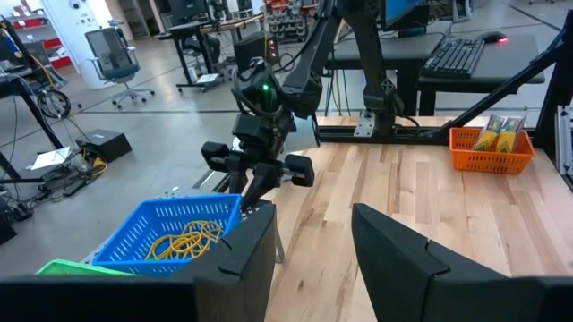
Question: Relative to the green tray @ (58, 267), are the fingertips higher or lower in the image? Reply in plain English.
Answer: The fingertips are higher in the image.

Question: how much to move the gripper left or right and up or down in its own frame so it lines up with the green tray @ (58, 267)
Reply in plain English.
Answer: The alignment correction needed for the green tray @ (58, 267) in the gripper's own frame is 0.282 meters left and 0.175 meters down.

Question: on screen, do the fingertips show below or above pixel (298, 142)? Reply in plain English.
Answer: The fingertips appear below pixel (298, 142) in the photo.

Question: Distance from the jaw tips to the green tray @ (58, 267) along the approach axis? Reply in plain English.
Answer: The axial distance from the jaws to the green tray @ (58, 267) is 0.177 meters.

